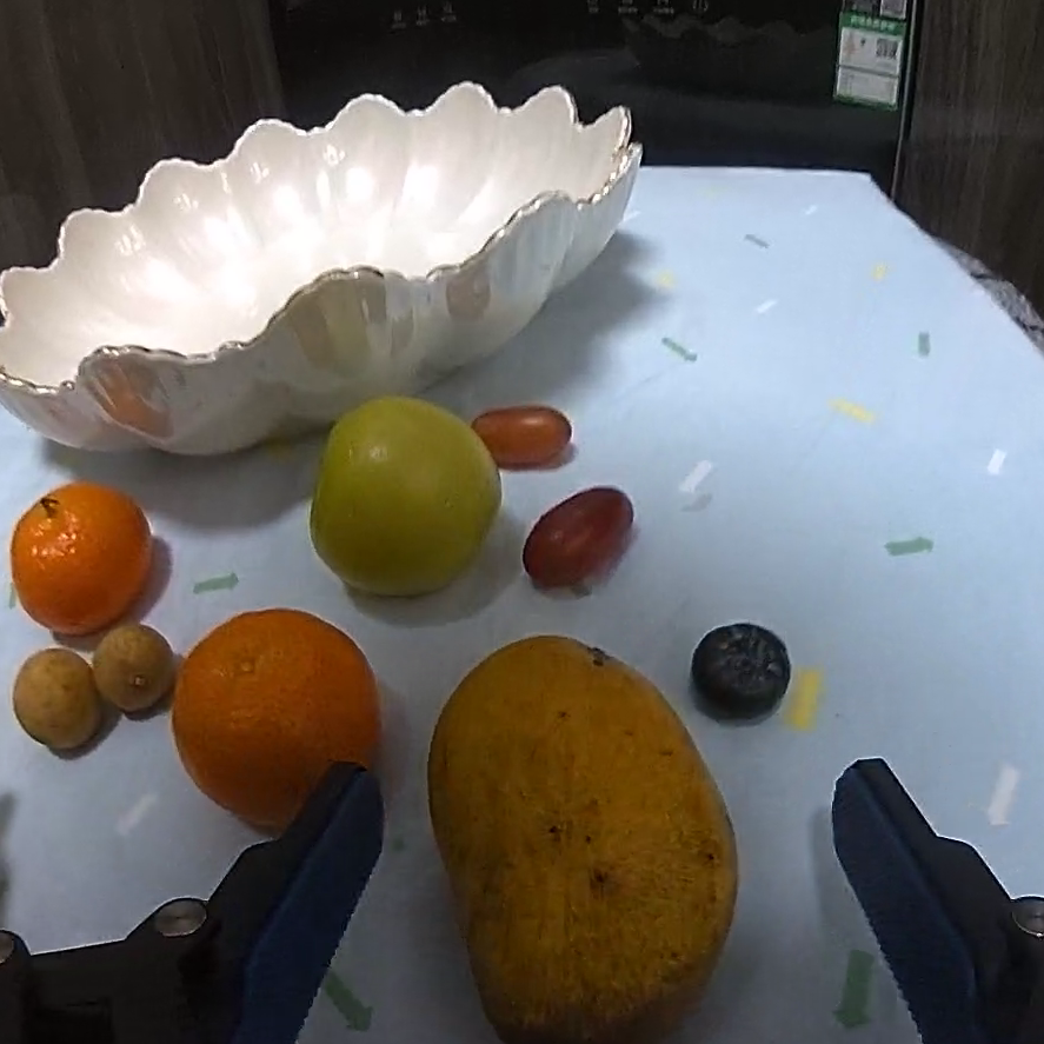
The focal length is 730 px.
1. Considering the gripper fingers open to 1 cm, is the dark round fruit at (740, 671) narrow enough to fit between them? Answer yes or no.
No
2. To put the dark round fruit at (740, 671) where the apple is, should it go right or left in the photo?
Left
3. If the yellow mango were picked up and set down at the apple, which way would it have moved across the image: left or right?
Left
